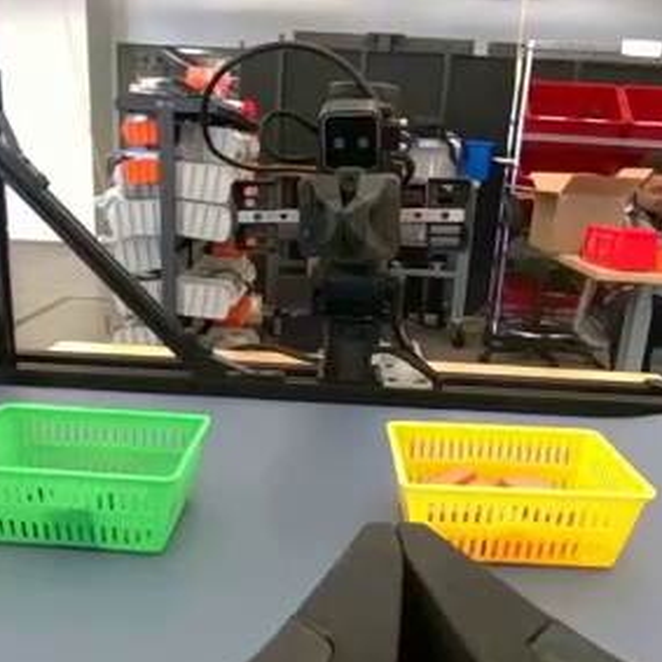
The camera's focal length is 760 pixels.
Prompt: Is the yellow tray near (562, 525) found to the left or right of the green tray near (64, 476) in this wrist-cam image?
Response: right

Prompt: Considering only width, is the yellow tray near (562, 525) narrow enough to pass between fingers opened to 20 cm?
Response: yes

